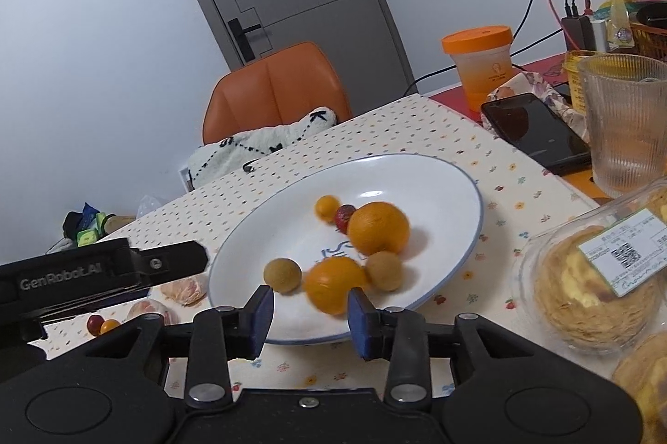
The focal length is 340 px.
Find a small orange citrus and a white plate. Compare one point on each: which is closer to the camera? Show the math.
Small orange citrus: pixel (328, 282), depth: about 20.0 cm
White plate: pixel (440, 201), depth: about 24.6 cm
Comparison: 20.0 < 24.6
Closer: small orange citrus
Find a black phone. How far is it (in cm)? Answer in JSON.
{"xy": [522, 120], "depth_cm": 30.9}
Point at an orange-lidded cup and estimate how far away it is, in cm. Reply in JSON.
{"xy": [481, 52], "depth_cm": 35.8}
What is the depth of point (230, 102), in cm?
102.0
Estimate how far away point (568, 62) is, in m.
0.257
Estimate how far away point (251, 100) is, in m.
1.010
